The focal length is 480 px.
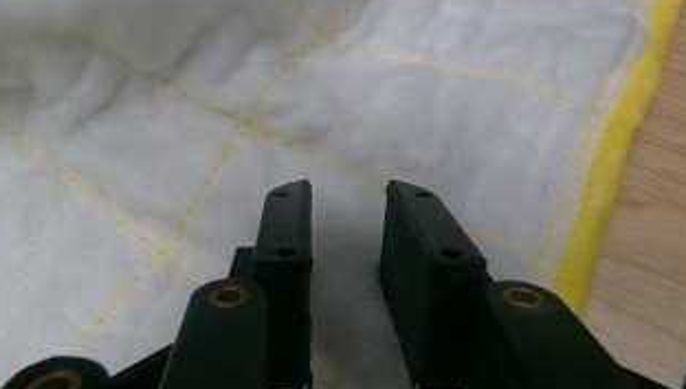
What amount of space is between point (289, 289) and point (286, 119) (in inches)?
2.75

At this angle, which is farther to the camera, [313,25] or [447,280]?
[313,25]

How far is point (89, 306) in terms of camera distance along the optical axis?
0.11 meters

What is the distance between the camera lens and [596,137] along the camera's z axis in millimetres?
131

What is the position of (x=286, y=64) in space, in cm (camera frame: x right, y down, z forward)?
(-1.7, -3.8, 14.0)

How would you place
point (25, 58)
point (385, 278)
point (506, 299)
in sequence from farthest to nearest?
point (25, 58)
point (385, 278)
point (506, 299)

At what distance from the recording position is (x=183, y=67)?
13.8 centimetres

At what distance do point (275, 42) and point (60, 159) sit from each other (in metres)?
0.07

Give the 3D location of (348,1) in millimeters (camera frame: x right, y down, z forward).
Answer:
(1, -61, 152)

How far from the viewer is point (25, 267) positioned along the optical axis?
4.33 inches

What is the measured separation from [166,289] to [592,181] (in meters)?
0.11

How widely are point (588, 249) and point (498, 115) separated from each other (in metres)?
0.04

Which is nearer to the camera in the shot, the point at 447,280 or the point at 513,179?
the point at 447,280

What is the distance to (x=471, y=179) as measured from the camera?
0.12m

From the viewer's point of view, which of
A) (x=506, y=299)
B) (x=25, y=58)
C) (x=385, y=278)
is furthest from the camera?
(x=25, y=58)

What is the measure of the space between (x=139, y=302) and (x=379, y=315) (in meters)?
0.06

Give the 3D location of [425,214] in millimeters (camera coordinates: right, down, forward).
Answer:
(14, 3, 83)

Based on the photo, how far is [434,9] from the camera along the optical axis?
0.15m

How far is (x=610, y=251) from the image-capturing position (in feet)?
0.38

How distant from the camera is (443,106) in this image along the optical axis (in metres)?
0.13

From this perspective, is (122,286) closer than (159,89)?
Yes

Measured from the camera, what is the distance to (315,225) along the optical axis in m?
0.12
